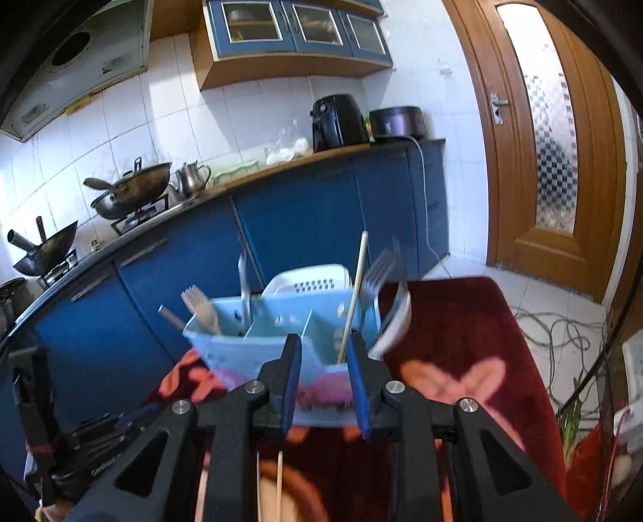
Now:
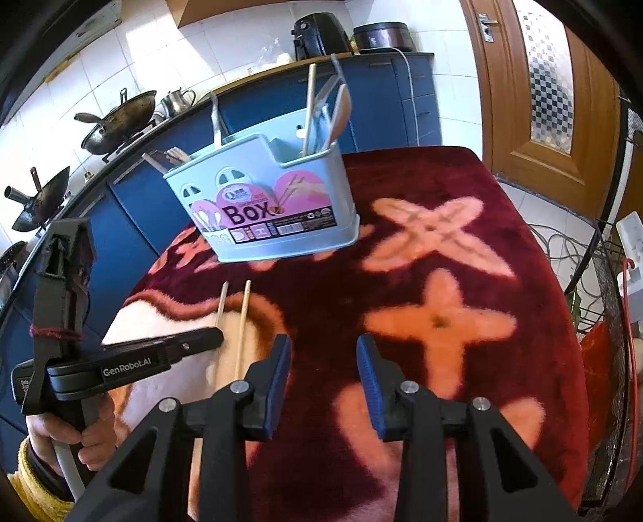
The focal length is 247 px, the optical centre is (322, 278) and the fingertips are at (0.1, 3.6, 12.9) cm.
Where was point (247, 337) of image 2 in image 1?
[285, 511]
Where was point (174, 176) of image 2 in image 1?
[198, 341]
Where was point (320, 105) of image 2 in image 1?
[367, 288]
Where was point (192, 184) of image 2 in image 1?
[219, 353]
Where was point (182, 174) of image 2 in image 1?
[209, 344]
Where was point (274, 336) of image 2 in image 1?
[312, 512]
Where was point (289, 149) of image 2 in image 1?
[329, 327]
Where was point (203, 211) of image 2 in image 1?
[230, 378]
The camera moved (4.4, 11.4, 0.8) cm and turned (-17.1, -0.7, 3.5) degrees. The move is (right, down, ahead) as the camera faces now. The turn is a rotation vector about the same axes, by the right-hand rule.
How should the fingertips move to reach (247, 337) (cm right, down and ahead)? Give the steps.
Match in image 1: (285, 511)
Lens distortion: too large to triangulate
Estimated depth ≈ 20.3 cm
Right of the camera ≈ -6.5 cm
Down from the camera ≈ 5.1 cm
From the fingertips = (right, down, depth) − fingertips = (-6.5, 5.1, 20.3) − (0.1, 3.6, 12.9) = (-6.6, 1.5, 7.4) cm
Is that point where the fingertips would close? no
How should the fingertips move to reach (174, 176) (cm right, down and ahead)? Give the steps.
Match in image 1: (198, 341)
Lens distortion: too large to triangulate
Estimated depth ≈ 21.7 cm
Right of the camera ≈ -16.1 cm
Down from the camera ≈ -11.2 cm
From the fingertips = (right, down, depth) − fingertips = (-16.1, -11.2, 21.7) − (0.1, 3.6, 12.9) = (-16.2, -14.8, 8.8) cm
Is that point where the fingertips would close? no
